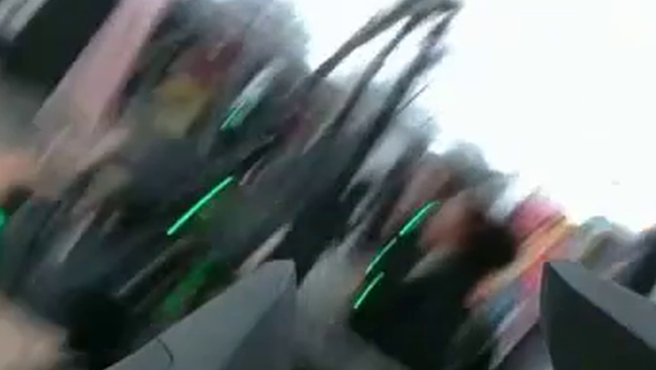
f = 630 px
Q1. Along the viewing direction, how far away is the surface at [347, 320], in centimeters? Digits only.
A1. 230.6

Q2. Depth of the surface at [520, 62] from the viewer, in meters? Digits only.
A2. 3.632

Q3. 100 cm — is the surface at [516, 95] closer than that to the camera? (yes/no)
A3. no

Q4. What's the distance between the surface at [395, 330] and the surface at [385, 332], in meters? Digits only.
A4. 0.041

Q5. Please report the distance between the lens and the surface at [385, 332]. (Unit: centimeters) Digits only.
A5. 233.4

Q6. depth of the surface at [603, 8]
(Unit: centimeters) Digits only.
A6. 348.9

